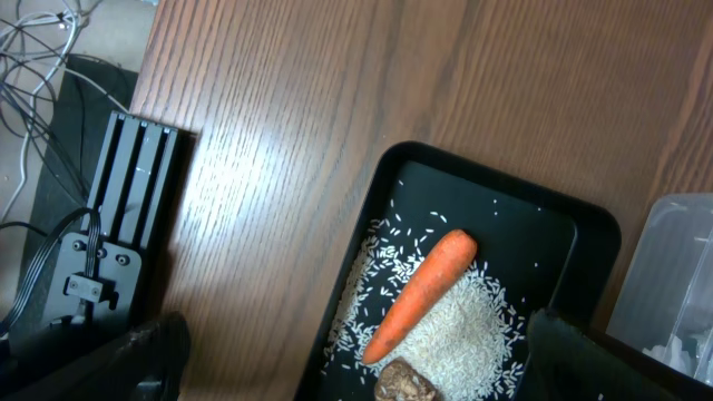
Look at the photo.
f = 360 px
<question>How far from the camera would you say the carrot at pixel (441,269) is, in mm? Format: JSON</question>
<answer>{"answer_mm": 277}</answer>
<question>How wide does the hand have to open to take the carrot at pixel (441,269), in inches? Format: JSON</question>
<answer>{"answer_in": 1.0}</answer>
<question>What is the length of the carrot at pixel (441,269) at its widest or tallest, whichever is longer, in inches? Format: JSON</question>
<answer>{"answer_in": 5.3}</answer>
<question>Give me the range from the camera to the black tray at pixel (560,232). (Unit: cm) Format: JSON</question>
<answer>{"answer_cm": 29.8}</answer>
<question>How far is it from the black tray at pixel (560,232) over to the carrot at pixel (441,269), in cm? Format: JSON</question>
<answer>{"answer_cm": 10.9}</answer>
